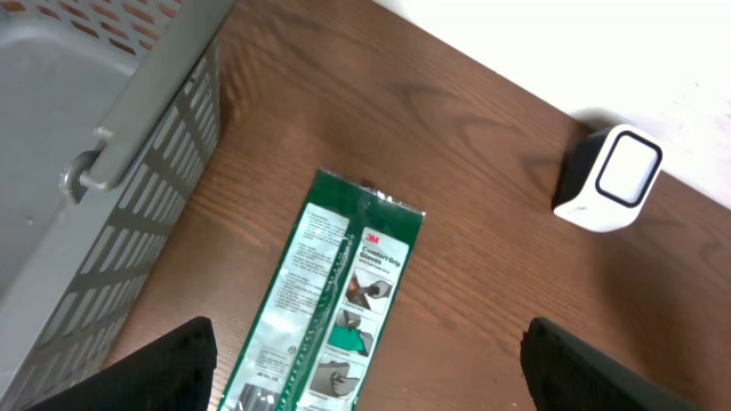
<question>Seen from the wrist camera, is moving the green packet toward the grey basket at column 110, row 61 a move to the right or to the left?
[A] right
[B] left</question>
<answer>[B] left</answer>
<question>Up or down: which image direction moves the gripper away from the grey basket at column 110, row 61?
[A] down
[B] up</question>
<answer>[A] down</answer>
